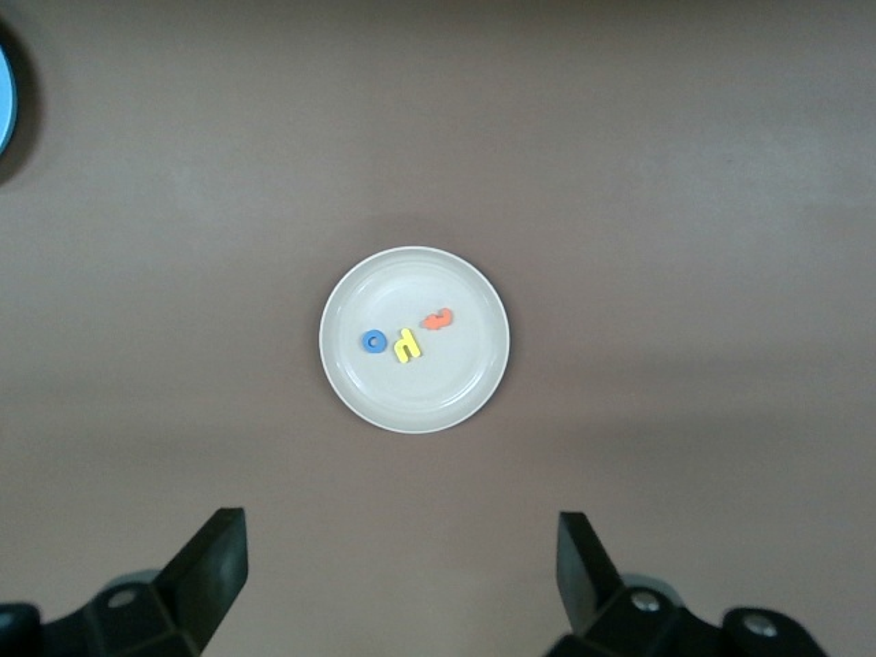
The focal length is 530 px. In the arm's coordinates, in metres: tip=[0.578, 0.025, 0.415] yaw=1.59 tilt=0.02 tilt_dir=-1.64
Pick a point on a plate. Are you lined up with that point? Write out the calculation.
Plate: at (415, 336)
Going straight down, the gripper lands at: (435, 342)
Error right in the image ≈ -0.022 m
Error up in the image ≈ 0.007 m
Image right, in the arm's axes = (cos(yaw), sin(yaw)) = (cos(1.59), sin(1.59)) = (-0.019, 1.000)
Image up, in the arm's axes = (-sin(yaw), cos(yaw)) = (-1.000, -0.019)
Move = error right × image right + error up × image up = -0.022 × (-0.019, 1.000) + 0.007 × (-1.000, -0.019) = (-0.007, -0.022) m
Goal = tip + move = (0.578, 0.025) + (-0.007, -0.022) = (0.571, 0.003) m
Distance to move = √((-0.007)² + (-0.022)²) = 0.023 m
Lined up (within 0.02 m)? 0.023 ≥ 0.02, so no
